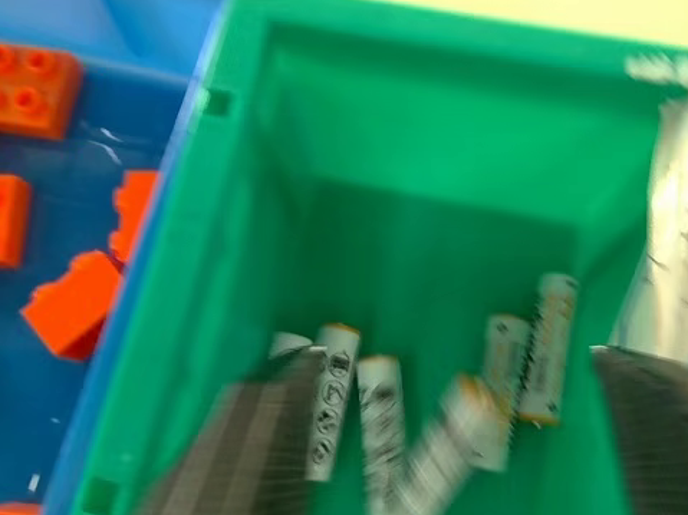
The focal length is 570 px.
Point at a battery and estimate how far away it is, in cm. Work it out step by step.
Position in the image: (543, 385)
Opposite edges: (537, 424), (558, 274)
Span in the image = sqrt((558 - 537)**2 + (424 - 274)**2) = 151 px
Real span ~ 5.1 cm
Distance from the camera = focal length * real span / span in the image = 570 * 5.1 / 151 = 19.3 cm
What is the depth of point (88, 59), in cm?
22.2
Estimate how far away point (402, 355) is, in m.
0.194
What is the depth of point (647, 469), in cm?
7.9
